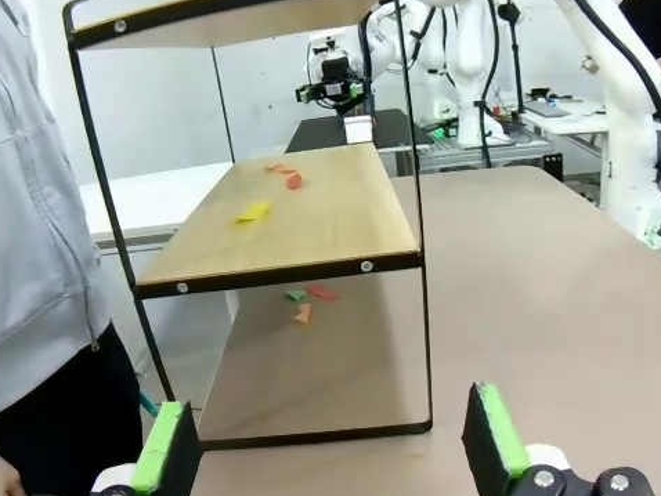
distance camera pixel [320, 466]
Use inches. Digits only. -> 14.4
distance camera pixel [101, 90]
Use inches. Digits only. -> 82.5
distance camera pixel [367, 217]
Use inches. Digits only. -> 15.6
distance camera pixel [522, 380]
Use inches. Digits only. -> 17.0
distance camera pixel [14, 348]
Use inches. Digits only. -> 18.2
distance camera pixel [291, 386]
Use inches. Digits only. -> 18.5
